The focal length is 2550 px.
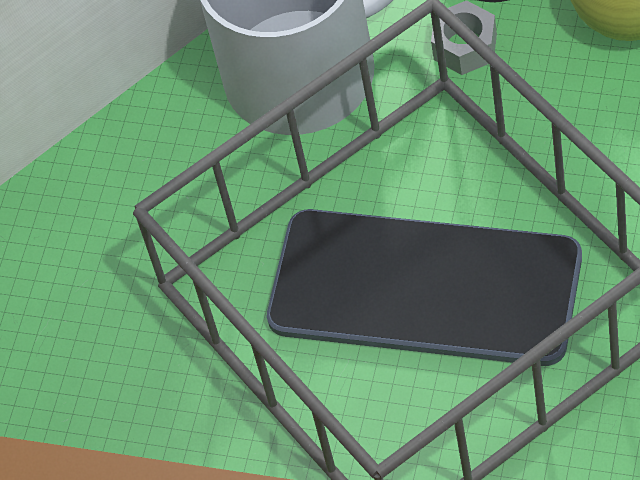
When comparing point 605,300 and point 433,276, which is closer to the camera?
point 605,300

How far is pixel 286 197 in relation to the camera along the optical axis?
1.316 m

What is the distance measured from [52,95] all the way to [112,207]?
0.218ft

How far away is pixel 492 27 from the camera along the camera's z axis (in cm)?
134.4

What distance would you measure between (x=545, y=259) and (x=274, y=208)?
14.5 cm

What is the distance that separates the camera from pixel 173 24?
4.479 feet

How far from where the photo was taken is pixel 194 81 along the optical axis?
1371mm

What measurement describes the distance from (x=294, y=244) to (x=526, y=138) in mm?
135

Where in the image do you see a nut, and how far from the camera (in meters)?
(461,52), 1.338 meters

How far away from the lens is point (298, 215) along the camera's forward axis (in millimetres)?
1307

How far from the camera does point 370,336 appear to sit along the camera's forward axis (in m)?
1.264

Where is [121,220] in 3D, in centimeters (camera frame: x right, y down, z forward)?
(-10.4, -1.0, 132.9)

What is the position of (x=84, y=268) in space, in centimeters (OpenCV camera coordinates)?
(-12.2, 1.5, 131.6)

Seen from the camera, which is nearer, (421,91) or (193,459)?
(193,459)

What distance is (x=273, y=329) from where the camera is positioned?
127.7 centimetres

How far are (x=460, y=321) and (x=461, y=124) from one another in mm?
124

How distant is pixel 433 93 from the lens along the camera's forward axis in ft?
4.396
